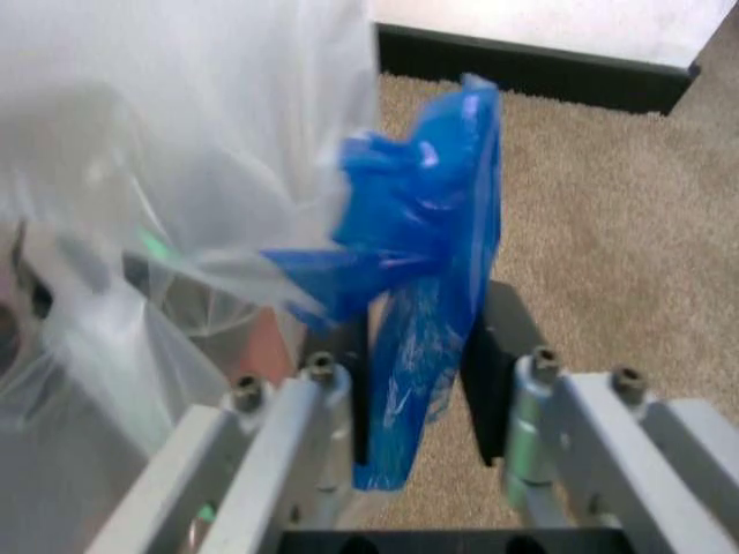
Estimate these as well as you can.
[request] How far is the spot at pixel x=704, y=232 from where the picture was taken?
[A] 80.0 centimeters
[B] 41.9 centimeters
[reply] [B]
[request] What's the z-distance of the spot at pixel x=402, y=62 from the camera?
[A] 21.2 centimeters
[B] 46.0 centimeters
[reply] [B]
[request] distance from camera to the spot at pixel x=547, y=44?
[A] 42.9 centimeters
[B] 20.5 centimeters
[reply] [A]
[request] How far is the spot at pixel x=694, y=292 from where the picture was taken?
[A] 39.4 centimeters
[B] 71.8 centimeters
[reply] [A]
